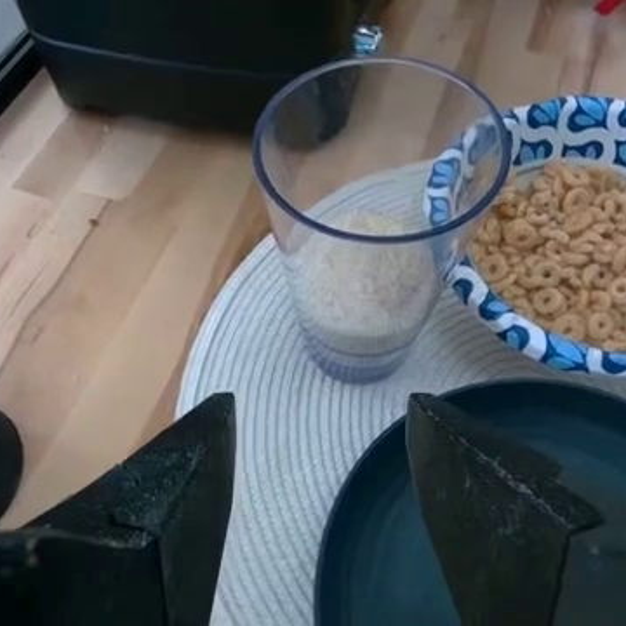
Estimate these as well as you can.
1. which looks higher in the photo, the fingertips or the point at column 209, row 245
the point at column 209, row 245
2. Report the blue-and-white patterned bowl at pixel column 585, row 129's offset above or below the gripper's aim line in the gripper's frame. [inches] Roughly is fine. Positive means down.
-2
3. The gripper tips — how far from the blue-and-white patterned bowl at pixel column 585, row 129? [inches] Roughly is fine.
13
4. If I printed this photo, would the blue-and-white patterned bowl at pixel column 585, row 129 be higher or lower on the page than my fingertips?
higher
